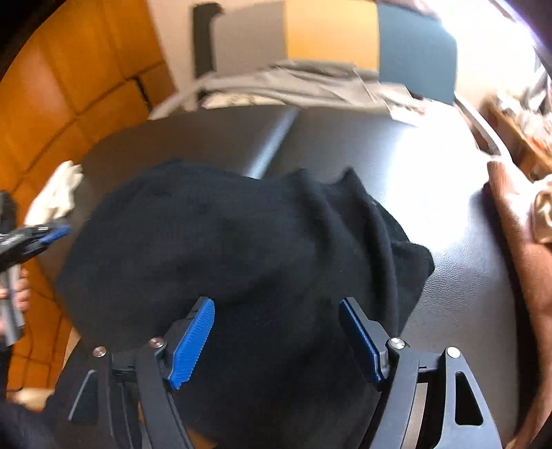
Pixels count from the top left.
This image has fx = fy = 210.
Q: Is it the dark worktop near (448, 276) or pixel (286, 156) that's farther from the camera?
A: Pixel (286, 156), I'd say.
